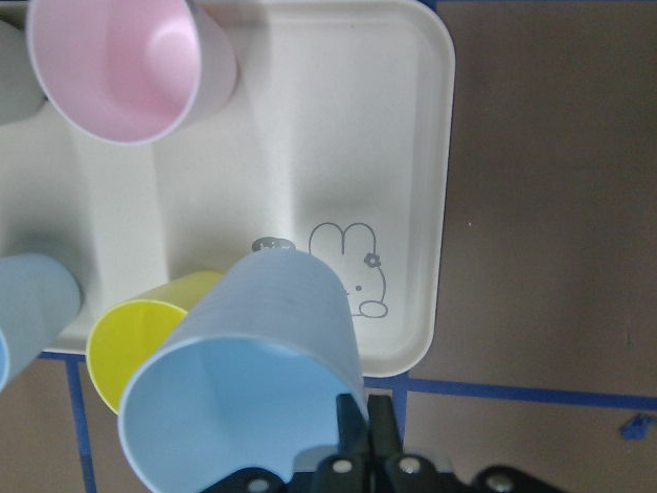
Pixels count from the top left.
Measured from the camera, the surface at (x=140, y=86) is 27.1 centimeters away.
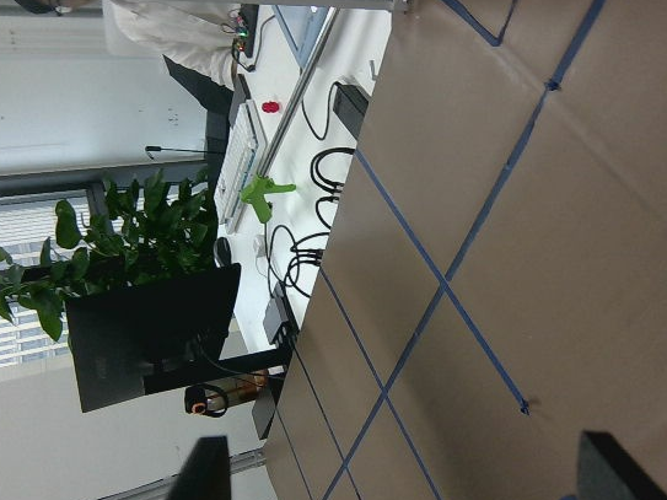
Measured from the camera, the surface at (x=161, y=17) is 156.4 centimeters away.
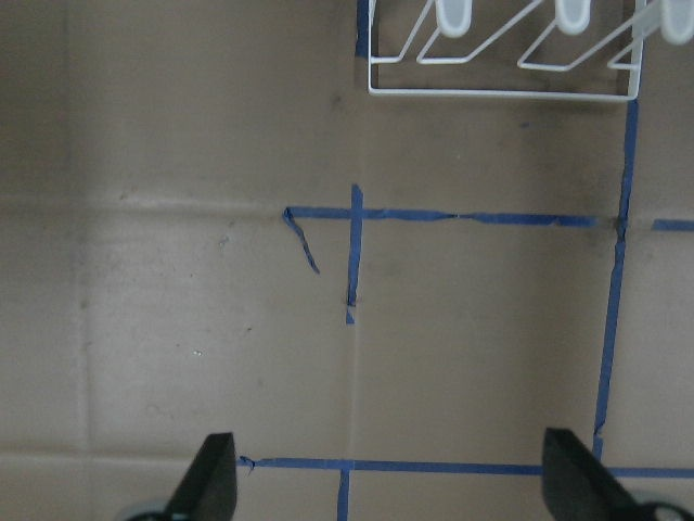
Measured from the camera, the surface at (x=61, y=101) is 43.5 centimeters away.
